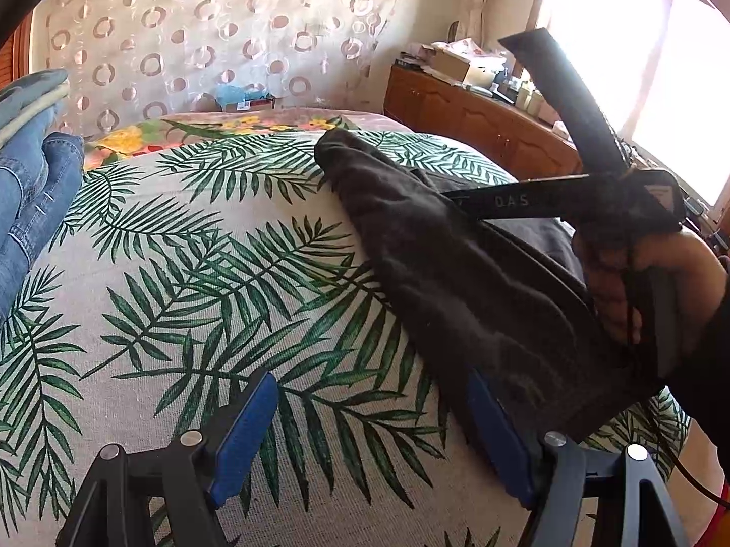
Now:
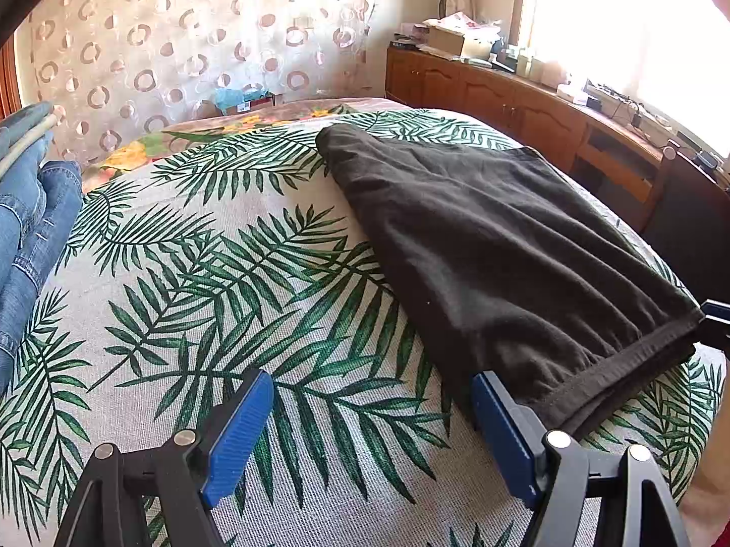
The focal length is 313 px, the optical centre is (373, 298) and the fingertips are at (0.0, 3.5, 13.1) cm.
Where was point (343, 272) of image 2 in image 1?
[350, 287]
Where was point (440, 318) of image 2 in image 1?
[439, 337]
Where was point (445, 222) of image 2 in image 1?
[446, 250]
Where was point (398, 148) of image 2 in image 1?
[403, 172]
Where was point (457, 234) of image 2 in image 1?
[456, 263]
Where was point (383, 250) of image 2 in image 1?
[387, 271]
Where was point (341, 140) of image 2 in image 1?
[350, 157]
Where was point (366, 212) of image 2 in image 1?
[370, 232]
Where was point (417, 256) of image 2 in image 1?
[420, 280]
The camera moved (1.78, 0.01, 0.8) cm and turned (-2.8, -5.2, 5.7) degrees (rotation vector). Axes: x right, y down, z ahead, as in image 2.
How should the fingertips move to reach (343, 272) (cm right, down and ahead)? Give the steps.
In image 1: (350, 287)
Lens distortion: small
Without the rotation = (350, 287) rotated by (2.8, 5.2, -5.7) degrees = (377, 273)
Shift in x = 377 - 343 = 34 px
Pixels from centre = 377 - 373 = 4 px
Depth = (focal length · move right - pixels from centre · move ahead) / shift = (313 · 1.78 - 4 · 0.8) / 34 = (557.14 - 3.2) / 34 = 553.94 / 34 = 16.3 cm
Right of the camera = (x - centre x) · depth / focal length = (343 - 373) · 16.3 / 313 = -1.6 cm
Down from the camera = (y - centre y) · depth / focal length = (272 - 298) · 16.3 / 313 = -1.4 cm
From the fingertips = (right, down, depth) - fingertips = (-1.6, -1.4, 16.3) - (0.0, 3.5, 13.1) = (-1.6, -4.9, 3.2) cm
Between the fingers? no
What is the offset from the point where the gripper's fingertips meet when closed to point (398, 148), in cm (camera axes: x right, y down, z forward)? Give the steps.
In image 1: (403, 172)
Lens distortion: small
Without the rotation = (403, 172) rotated by (2.8, 5.2, -5.7) degrees = (419, 148)
Shift in x = 419 - 398 = 21 px
Pixels from centre = 419 - 373 = 46 px
Depth = (focal length · move right - pixels from centre · move ahead) / shift = (313 · 1.78 - 46 · 0.8) / 21 = (557.14 - 36.8) / 21 = 520.34 / 21 = 24.8 cm
Right of the camera ≈ 2.2 cm
Down from the camera ≈ -12.9 cm
From the fingertips = (right, down, depth) - fingertips = (2.2, -12.9, 24.8) - (0.0, 3.5, 13.1) = (2.2, -16.4, 11.7) cm
Between the fingers? no
